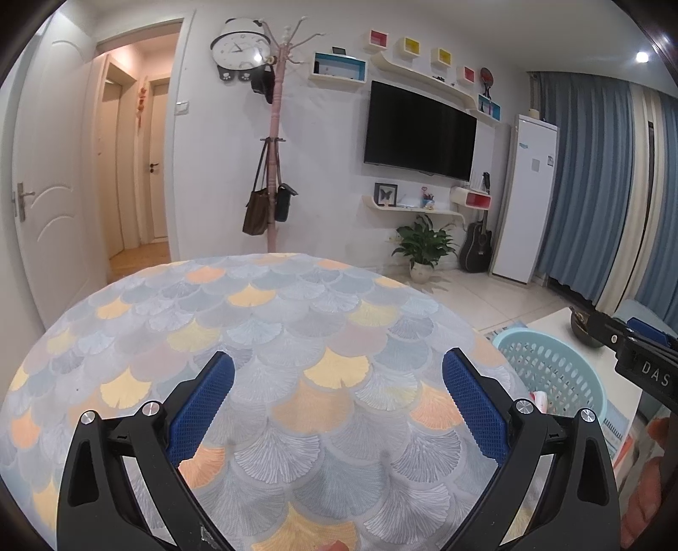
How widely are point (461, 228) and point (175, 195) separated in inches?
95.09

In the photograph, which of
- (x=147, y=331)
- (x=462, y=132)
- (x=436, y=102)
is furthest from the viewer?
(x=462, y=132)

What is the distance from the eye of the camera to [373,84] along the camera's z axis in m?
1.409

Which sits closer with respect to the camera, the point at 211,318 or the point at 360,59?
the point at 211,318

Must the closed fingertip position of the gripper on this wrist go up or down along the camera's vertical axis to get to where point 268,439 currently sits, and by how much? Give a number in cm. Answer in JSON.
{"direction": "down", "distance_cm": 7.2}

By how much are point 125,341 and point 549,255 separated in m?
3.162

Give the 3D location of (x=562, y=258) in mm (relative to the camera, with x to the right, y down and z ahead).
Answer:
(2330, -228, 1969)

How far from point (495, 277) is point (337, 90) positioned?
2.271m

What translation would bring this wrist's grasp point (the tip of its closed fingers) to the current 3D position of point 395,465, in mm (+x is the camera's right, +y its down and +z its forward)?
(37, 85, 4)

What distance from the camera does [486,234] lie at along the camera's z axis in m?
2.344

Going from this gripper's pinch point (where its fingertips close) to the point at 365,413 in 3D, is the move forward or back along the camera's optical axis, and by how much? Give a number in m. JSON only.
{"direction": "forward", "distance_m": 0.044}

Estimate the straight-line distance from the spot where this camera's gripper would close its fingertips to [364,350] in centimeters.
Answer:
11.5

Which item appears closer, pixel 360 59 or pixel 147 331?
pixel 147 331

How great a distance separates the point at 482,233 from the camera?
2321mm

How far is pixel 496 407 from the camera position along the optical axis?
0.212 ft

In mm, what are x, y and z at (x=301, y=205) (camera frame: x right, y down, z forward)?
(-254, -507, 1707)

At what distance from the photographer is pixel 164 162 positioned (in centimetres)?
126.4

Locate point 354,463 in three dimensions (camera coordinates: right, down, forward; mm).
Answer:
(9, 117, 136)

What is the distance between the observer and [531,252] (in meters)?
2.085

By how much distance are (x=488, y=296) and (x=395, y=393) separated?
2160mm

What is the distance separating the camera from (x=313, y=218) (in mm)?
1776

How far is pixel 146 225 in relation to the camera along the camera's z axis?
2498 millimetres

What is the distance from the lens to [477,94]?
166.8cm

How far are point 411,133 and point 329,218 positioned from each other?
0.897 metres

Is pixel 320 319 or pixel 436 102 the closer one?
pixel 320 319

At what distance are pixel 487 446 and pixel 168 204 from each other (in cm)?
185.7

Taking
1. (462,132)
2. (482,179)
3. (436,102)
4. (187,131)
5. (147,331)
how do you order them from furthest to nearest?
(482,179), (462,132), (436,102), (187,131), (147,331)
